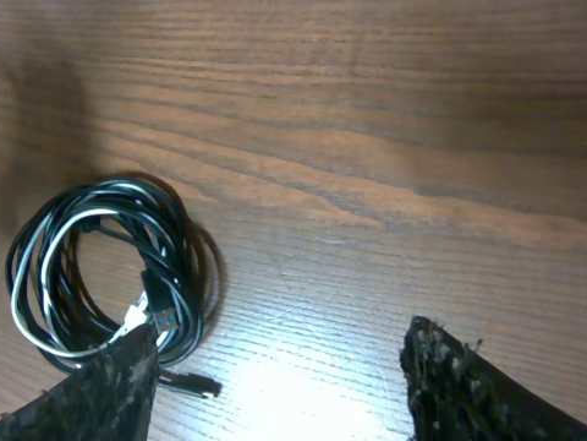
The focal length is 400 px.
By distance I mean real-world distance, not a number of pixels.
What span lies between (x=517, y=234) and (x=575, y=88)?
7.7 centimetres

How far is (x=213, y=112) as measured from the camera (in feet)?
0.840

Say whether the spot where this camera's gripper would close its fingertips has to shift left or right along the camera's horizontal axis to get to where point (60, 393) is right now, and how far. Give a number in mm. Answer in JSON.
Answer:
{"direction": "left", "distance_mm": 32}

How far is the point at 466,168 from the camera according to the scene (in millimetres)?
214

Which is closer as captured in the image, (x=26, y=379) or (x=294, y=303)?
(x=294, y=303)

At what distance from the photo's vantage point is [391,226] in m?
0.224

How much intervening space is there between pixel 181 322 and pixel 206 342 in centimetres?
2.7

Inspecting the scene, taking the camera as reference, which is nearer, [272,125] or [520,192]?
[520,192]

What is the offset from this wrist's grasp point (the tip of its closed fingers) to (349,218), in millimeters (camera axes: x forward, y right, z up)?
(135, 37, 35)

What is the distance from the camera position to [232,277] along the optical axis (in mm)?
249

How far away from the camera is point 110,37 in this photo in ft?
0.922

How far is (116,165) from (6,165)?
110 millimetres

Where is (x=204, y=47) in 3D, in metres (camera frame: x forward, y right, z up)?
(0.259, -0.059, 0.115)

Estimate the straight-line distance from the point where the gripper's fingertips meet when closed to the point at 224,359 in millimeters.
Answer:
168

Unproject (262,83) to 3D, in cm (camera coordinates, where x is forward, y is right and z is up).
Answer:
(24.8, -2.0, 8.5)

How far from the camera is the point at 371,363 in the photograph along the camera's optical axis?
0.224 meters

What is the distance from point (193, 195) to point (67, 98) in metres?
0.134

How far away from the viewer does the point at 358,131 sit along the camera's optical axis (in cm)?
23.0

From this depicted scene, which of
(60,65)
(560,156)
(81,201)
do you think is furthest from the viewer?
(60,65)

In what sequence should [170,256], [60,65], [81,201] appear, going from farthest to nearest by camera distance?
[60,65] → [81,201] → [170,256]

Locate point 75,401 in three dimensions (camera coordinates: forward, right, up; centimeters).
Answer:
(6.1, -3.5, -2.9)

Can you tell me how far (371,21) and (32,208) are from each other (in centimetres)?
27.8

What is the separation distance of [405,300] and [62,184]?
0.255 meters

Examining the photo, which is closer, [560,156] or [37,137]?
[560,156]

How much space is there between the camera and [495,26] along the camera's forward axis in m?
0.212

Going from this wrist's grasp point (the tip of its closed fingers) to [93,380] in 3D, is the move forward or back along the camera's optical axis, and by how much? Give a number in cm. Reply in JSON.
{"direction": "back", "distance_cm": 2.8}

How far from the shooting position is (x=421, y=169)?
8.68 inches
